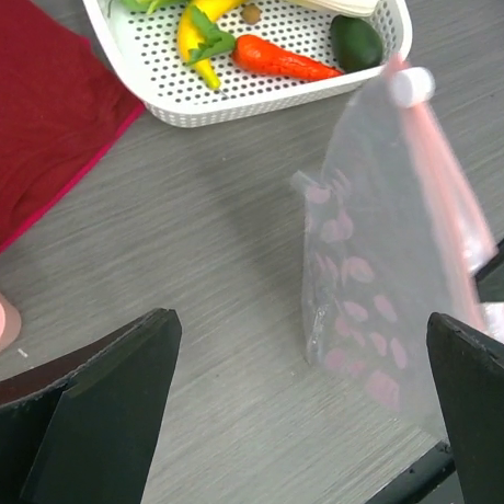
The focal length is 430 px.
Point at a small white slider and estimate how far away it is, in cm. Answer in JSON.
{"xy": [409, 84], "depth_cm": 17.5}
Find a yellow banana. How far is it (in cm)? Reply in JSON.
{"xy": [190, 29], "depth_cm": 48.6}
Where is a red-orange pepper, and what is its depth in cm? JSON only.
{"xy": [282, 61], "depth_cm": 51.6}
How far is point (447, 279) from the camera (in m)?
0.218
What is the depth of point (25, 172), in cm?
41.7
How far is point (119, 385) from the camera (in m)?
0.101
